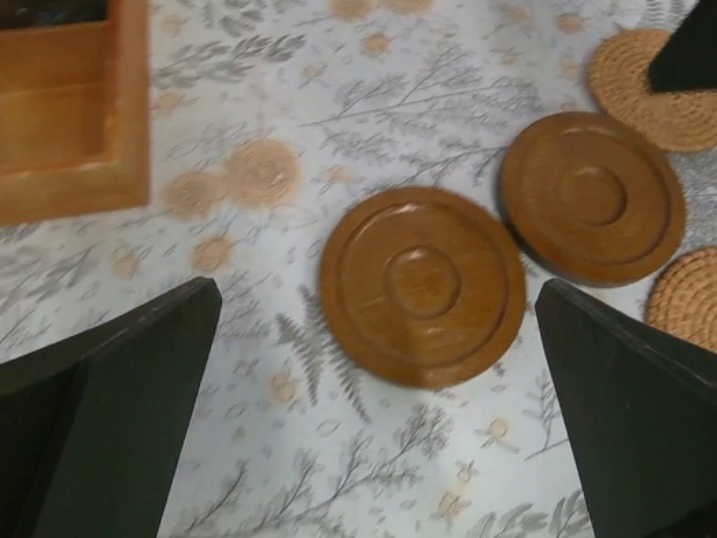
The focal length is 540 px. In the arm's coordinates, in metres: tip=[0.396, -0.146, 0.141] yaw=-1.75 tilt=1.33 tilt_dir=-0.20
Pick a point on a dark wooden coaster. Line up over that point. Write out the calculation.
Dark wooden coaster: at (421, 272)
Spot straight below the gripper: (359, 375)
Error right in the picture ≈ 0.031 m
Error up in the picture ≈ 0.053 m
Picture right, in the arm's axes = (cos(yaw), sin(yaw)) = (cos(-1.75), sin(-1.75)) = (-0.178, -0.984)
Picture up, in the arm's axes = (-sin(yaw), cos(yaw)) = (0.984, -0.178)
Move = error right * picture right + error up * picture up = 0.031 * (-0.178, -0.984) + 0.053 * (0.984, -0.178) = (0.047, -0.040) m
Target = tip + move = (0.396, -0.146) + (0.047, -0.040) = (0.443, -0.186) m
Distance to move = sqrt(0.047^2 + (-0.040)^2) = 0.062 m
Lined up already (within 0.02 m)? 0.062 >= 0.02, so no
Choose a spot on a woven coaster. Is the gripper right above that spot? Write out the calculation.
Woven coaster: at (686, 121)
Spot straight below the gripper: (359, 375)
Error right in the picture ≈ 0.203 m
Error up in the picture ≈ 0.159 m
Picture right, in the arm's axes = (cos(yaw), sin(yaw)) = (cos(-1.75), sin(-1.75)) = (-0.178, -0.984)
Picture up, in the arm's axes = (-sin(yaw), cos(yaw)) = (0.984, -0.178)
Move = error right * picture right + error up * picture up = 0.203 * (-0.178, -0.984) + 0.159 * (0.984, -0.178) = (0.120, -0.228) m
Target = tip + move = (0.396, -0.146) + (0.120, -0.228) = (0.516, -0.374) m
Distance to move = sqrt(0.120^2 + (-0.228)^2) = 0.258 m
Lined up (within 0.02 m)? 0.258 >= 0.02, so no
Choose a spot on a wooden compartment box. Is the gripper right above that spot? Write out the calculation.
Wooden compartment box: at (47, 103)
Spot straight below the gripper: (359, 375)
Error right in the picture ≈ -0.191 m
Error up in the picture ≈ 0.155 m
Picture right, in the arm's axes = (cos(yaw), sin(yaw)) = (cos(-1.75), sin(-1.75)) = (-0.178, -0.984)
Picture up, in the arm's axes = (-sin(yaw), cos(yaw)) = (0.984, -0.178)
Move = error right * picture right + error up * picture up = -0.191 * (-0.178, -0.984) + 0.155 * (0.984, -0.178) = (0.187, 0.160) m
Target = tip + move = (0.396, -0.146) + (0.187, 0.160) = (0.583, 0.014) m
Distance to move = sqrt(0.187^2 + 0.160^2) = 0.246 m
Lined up (within 0.02 m)? 0.246 >= 0.02, so no
